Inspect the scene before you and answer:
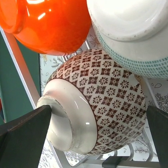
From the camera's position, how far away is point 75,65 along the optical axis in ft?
0.463

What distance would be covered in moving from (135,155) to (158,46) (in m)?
0.194

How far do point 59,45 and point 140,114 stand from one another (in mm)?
100

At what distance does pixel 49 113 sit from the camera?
0.146m

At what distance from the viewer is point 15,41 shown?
7.72 inches

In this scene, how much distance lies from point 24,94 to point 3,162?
0.268 meters

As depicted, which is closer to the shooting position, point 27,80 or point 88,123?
point 88,123

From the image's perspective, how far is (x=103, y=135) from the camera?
12.6 centimetres

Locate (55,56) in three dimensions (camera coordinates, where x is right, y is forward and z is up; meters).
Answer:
(-0.049, 0.300, 0.048)

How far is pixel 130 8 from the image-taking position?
0.246 ft

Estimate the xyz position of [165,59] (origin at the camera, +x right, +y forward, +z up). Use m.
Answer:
(0.044, 0.086, 0.014)

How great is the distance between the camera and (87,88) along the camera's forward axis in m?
0.126

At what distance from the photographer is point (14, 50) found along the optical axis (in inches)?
7.60

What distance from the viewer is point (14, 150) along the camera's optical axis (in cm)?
9.2

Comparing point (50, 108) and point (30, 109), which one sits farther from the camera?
point (30, 109)

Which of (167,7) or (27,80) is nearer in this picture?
(167,7)

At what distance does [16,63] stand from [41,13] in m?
0.071
